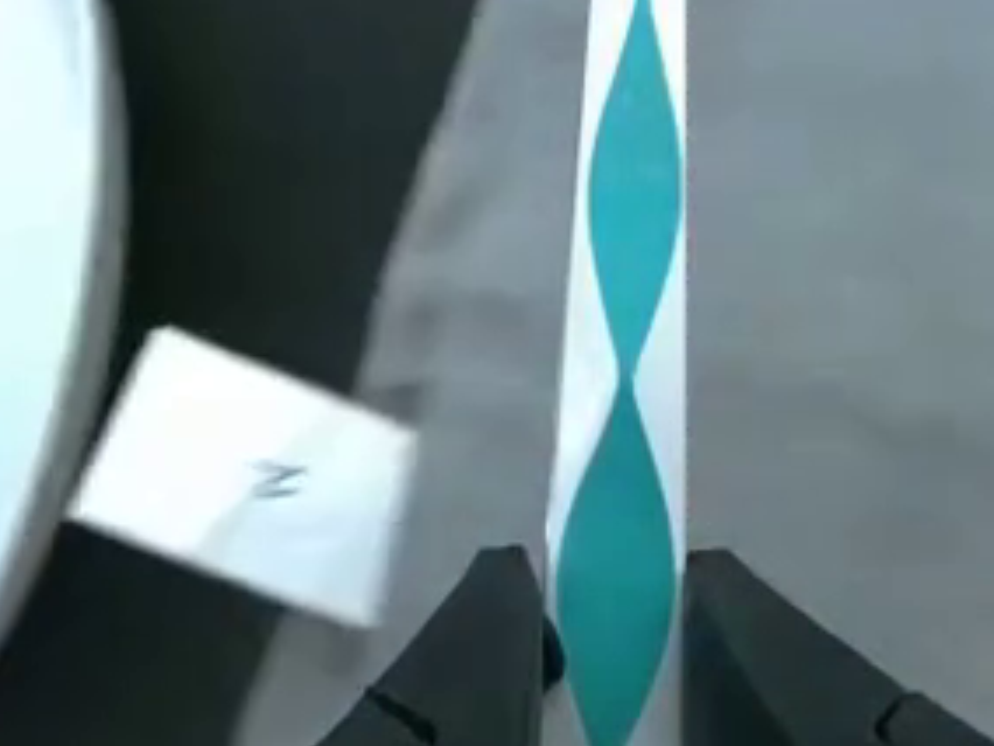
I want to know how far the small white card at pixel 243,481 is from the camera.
14.2 cm
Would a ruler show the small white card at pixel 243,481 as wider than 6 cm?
No
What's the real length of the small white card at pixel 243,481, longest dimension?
3.8 cm
